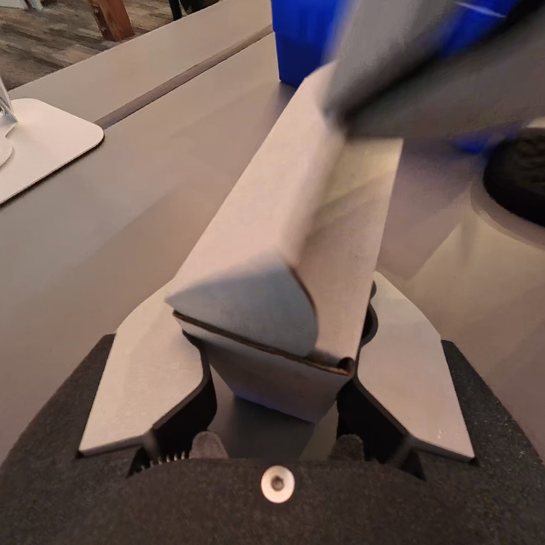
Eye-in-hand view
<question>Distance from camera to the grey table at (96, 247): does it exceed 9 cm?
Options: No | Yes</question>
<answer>Yes</answer>
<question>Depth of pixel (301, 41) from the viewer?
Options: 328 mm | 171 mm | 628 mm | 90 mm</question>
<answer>328 mm</answer>
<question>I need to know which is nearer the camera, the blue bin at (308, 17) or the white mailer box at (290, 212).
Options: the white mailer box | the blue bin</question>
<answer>the white mailer box</answer>
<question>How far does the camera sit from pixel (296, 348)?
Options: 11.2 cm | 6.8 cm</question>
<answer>6.8 cm</answer>
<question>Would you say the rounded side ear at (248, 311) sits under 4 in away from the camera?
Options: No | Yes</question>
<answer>Yes</answer>
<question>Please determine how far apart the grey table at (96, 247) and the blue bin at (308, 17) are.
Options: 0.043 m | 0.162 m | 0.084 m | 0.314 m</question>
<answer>0.314 m</answer>
